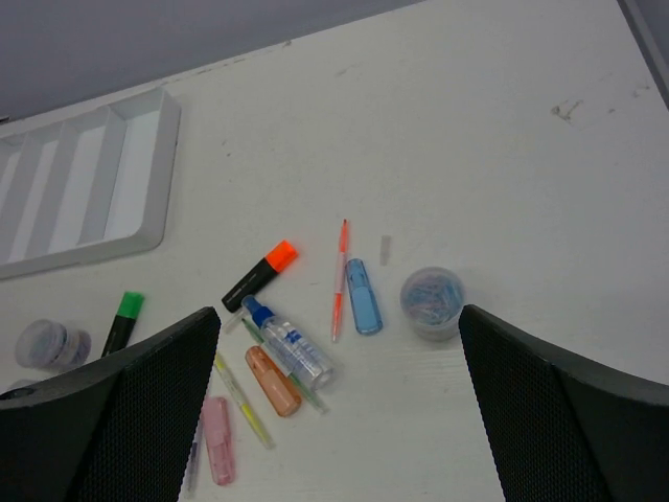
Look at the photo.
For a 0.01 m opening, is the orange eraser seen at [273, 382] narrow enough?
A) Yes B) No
B) No
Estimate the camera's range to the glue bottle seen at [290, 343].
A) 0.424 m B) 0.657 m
A) 0.424 m
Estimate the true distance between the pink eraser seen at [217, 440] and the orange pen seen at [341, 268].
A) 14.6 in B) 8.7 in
B) 8.7 in
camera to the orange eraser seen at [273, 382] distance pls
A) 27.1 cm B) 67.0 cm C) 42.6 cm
C) 42.6 cm
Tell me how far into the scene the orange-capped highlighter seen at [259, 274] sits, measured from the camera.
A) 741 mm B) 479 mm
B) 479 mm
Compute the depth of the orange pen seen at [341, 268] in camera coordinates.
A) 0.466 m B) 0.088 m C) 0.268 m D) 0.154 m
A) 0.466 m
